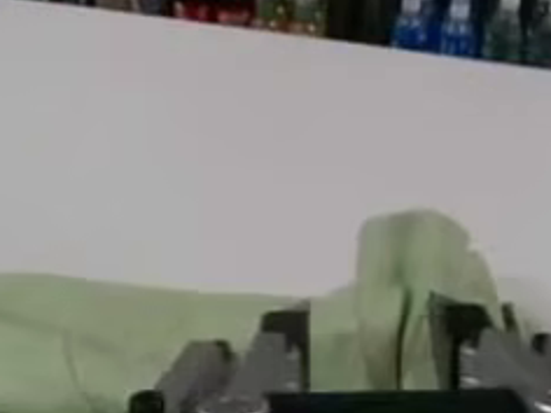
(1) Can you estimate how far the surface at column 426, row 180 is from the surface at column 295, row 124? Give it in centimeters. No need to be exact. Answer in a sentence.
Solution: Going straight from the surface at column 295, row 124 to the surface at column 426, row 180 covers 9 centimeters.
(2) Can you estimate how far the surface at column 524, row 229 is from the surface at column 526, row 292? Give it in centimeters. No need to be exact. Answer in a sentence.
Solution: Going straight from the surface at column 526, row 292 to the surface at column 524, row 229 covers 5 centimeters.
(3) Can you estimate how far the surface at column 479, row 78 is from the surface at column 159, row 138? Give it in centimeters. No need to be exact. Answer in a sentence.
Solution: Going straight from the surface at column 159, row 138 to the surface at column 479, row 78 covers 23 centimeters.
(4) Estimate the distance from the camera to the surface at column 295, row 124. Give it in centimeters. No need to be exact. Answer in a sentence.
Solution: The picture puts the surface at column 295, row 124 at a depth of 48 centimeters.
(5) Would you say the surface at column 526, row 292 is behind the surface at column 479, row 78, depth-wise, from the camera's view? (Y/N)
Solution: N.
(6) What distance separates the surface at column 524, row 229 from the camera? Give it in centimeters. No need to be exact. Answer in a sentence.
Solution: The camera depth at the surface at column 524, row 229 is 40 centimeters.
